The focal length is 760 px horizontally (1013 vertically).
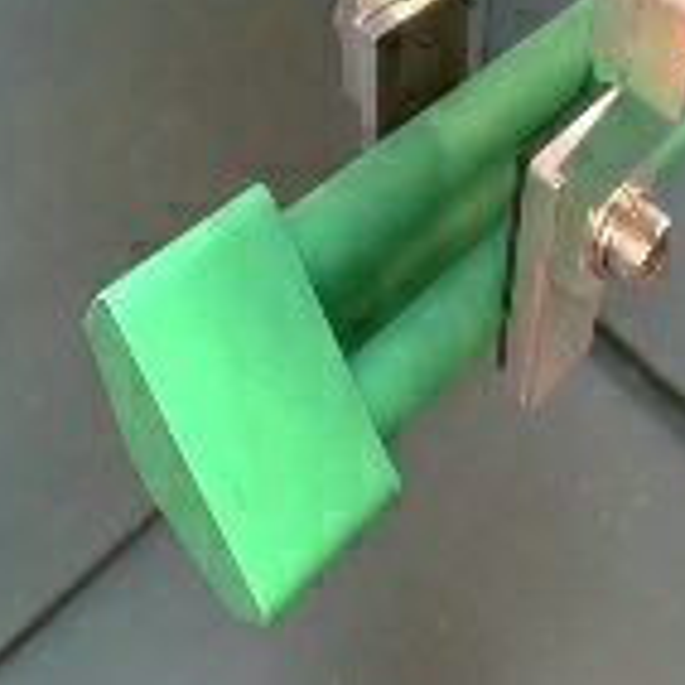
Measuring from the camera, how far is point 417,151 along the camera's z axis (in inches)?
5.20

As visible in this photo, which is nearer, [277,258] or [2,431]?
[277,258]

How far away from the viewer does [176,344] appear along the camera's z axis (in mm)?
111

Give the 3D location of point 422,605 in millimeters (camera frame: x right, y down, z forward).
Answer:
(31, 76, 284)

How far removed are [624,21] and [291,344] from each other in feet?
0.20

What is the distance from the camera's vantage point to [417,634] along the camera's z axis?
278 millimetres

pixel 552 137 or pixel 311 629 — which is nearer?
pixel 552 137

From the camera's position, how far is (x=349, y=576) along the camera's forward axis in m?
0.29

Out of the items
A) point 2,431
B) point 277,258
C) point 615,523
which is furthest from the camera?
point 615,523

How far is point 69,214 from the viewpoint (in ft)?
0.94

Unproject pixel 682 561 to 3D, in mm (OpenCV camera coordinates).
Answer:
(137, 66, 286)

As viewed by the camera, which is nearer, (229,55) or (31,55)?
(31,55)

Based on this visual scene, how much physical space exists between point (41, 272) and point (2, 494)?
0.06 meters

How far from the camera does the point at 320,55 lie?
334mm

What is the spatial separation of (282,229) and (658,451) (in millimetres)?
248

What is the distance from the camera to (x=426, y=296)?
133 mm

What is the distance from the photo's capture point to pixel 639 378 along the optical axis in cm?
33.2

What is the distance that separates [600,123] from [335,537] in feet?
0.21

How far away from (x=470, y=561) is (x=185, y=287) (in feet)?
0.68

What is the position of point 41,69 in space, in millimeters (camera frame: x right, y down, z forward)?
(-104, -70, 283)

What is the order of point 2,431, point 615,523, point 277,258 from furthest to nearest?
point 615,523 → point 2,431 → point 277,258

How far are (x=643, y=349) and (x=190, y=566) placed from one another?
20.5 centimetres

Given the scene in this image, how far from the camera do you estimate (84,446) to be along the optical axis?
0.948 ft
